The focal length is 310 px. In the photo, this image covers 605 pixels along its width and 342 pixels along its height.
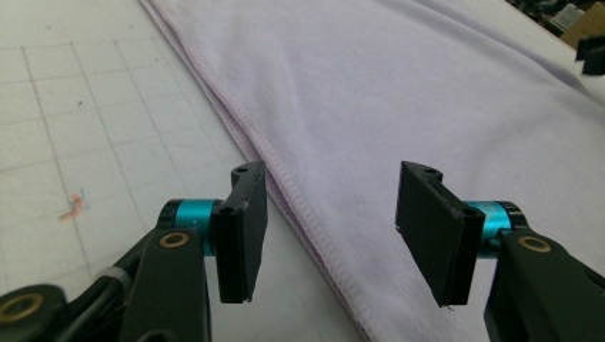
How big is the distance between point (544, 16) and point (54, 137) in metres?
3.86

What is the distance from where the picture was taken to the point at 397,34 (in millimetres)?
280

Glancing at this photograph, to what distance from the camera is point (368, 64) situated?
23.6 cm

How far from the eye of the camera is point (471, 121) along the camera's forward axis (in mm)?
231

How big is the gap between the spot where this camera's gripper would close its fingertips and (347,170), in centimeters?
5.4

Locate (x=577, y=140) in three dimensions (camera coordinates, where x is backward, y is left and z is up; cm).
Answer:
(-26.6, -23.8, 2.7)

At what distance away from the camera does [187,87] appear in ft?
0.54

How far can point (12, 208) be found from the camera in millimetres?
107

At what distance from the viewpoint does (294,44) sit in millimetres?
220

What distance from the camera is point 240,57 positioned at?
19.4 cm

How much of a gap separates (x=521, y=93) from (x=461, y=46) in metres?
0.07

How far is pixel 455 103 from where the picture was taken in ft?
0.79

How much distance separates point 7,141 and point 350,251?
14.5 centimetres

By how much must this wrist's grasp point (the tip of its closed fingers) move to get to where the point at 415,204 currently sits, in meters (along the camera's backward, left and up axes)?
(0.022, -0.024, -0.002)

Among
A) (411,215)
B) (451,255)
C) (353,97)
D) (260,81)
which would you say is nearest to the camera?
(451,255)

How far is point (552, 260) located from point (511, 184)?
16.4 centimetres

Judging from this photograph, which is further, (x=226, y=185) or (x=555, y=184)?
(x=555, y=184)

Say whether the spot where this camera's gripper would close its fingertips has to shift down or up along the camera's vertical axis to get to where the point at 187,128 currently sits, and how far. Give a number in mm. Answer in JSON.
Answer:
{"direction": "up", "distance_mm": 28}

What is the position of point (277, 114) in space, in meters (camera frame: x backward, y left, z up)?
(-0.173, 0.014, 0.032)

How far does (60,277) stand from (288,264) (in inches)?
3.03

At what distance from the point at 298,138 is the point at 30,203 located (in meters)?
0.12

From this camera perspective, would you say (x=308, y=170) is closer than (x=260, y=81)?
Yes

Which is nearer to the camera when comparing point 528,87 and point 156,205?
point 156,205

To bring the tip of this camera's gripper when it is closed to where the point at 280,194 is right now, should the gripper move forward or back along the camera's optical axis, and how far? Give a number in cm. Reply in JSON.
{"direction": "forward", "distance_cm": 2.9}

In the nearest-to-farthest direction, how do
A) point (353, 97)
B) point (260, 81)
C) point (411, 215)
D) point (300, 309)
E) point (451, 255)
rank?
point (451, 255), point (411, 215), point (300, 309), point (260, 81), point (353, 97)

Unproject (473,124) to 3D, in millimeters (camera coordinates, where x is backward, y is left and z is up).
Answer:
(-230, -127, 35)

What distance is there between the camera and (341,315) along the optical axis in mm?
119
